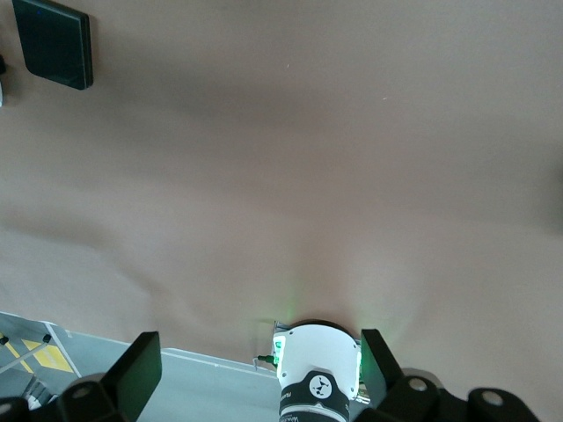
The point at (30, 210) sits 587 millimetres from the camera.
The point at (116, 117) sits 440 millimetres from the camera.
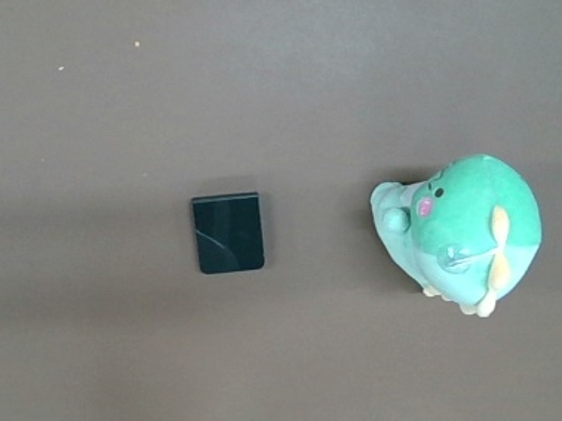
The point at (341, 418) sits 674 millimetres from the camera.
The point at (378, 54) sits 599 millimetres from the camera.
